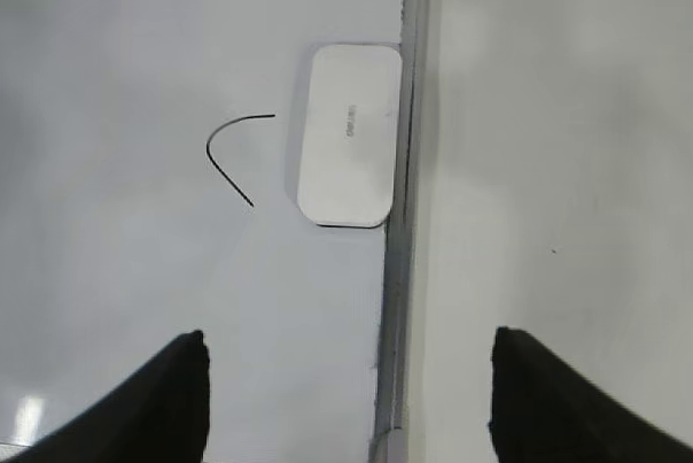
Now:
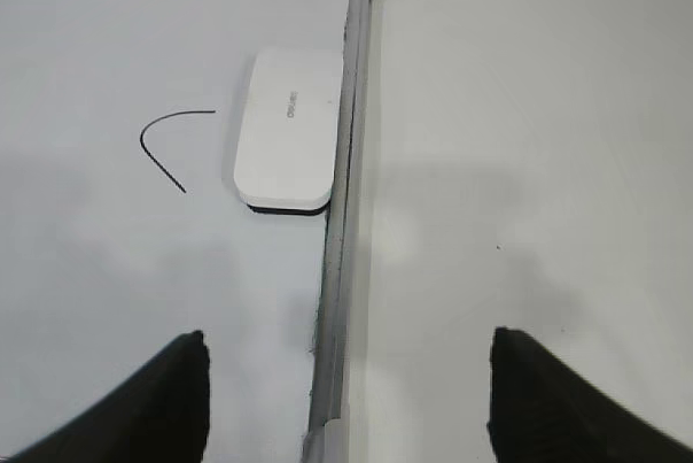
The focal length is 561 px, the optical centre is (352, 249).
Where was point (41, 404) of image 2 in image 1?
hidden
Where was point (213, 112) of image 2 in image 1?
[273, 115]
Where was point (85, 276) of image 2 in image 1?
[175, 292]
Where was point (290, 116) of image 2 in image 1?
[350, 135]
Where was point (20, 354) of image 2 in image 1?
[131, 364]
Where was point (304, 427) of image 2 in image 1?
[370, 433]
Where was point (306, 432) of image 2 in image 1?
[372, 438]
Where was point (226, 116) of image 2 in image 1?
[286, 121]
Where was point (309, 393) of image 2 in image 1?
[373, 403]
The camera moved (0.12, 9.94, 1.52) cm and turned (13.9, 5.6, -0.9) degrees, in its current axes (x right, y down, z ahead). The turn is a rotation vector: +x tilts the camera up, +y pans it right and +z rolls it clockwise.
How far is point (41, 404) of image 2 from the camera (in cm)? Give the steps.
Same point in image 1: hidden, so can't triangulate
Depth ≈ 29.3 cm
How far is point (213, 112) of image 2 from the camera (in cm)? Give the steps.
Same point in image 1: (273, 115)
Lens distortion: small
With the camera's turn undone = (273, 115) rotated by (-13.9, -5.6, 0.9) degrees = (220, 251)
Parallax in y = 251 - 112 = 139 px
Pixels from centre = 251 - 249 = 2 px
Depth = (focal length * move down - pixels from centre * move ahead) / parallax = (561 * 9.94 - 2 * 1.52) / 139 = (5576.34 - 3.04) / 139 = 5573.3 / 139 = 40.1 cm
